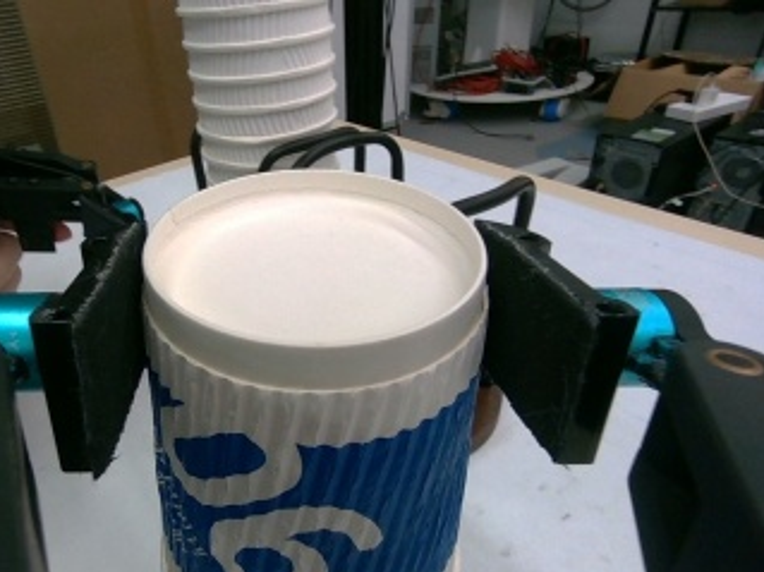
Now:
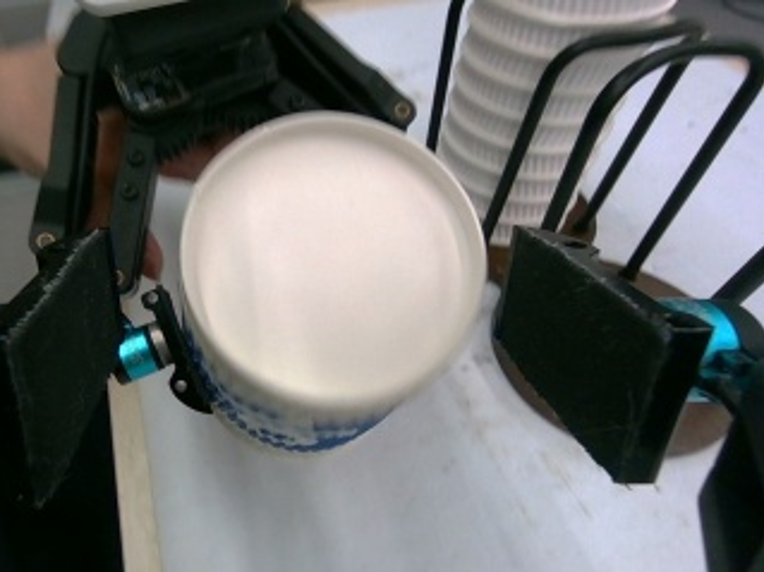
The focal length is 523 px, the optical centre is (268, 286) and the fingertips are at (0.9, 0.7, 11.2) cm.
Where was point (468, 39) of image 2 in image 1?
[209, 171]
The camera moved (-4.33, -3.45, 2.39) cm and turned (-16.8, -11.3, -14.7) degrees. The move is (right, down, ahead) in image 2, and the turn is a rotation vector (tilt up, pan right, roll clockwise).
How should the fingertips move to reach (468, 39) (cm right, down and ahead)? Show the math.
In image 1: (209, 171)
Lens distortion: small
With the camera's turn undone = (209, 171) rotated by (16.8, 11.3, 14.7) degrees = (368, -5)
Parallax in x = 368 - 468 = -100 px
Pixels from centre = 368 - 268 = 100 px
Depth = (focal length * move right - pixels from centre * move ahead) / parallax = (523 * (-4.33) - 100 * 2.39) / (-100) = (-2264.59 - 239) / (-100) = -2503.59 / (-100) = 25.0 cm
Right of the camera ~ 9.7 cm
Down from the camera ~ -11.9 cm
From the fingertips = (right, down, depth) - fingertips = (9.7, -11.9, 25.0) - (0.9, 0.7, 11.2) = (8.8, -12.6, 13.8) cm
Would the fingertips close on that exact spot? no
